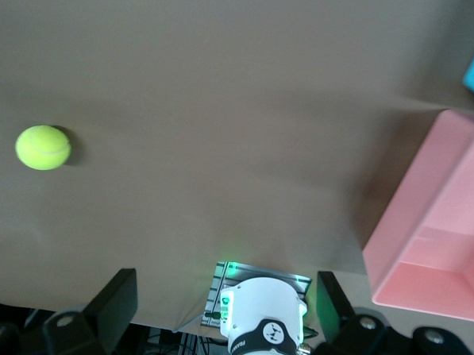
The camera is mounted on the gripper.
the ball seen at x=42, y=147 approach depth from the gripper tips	27.9 centimeters.
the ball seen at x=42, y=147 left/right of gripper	Left.
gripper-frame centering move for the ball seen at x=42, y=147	Left 28.1 centimeters, up 5.4 centimeters.
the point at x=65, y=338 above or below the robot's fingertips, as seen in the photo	Below.
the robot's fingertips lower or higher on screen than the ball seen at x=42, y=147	Lower.
